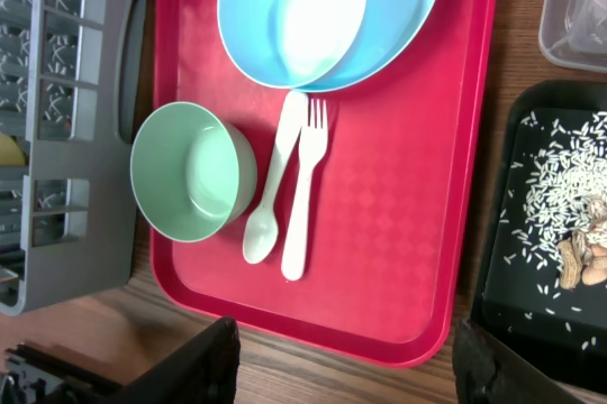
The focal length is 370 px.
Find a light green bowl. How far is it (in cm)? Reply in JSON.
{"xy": [192, 153], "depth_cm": 35.6}
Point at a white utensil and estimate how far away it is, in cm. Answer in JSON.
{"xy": [315, 130], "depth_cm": 30.5}
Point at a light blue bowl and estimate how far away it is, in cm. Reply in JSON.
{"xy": [395, 17], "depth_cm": 27.1}
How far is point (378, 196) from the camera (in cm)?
29.8
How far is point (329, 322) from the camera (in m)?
0.325
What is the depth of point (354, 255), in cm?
31.0
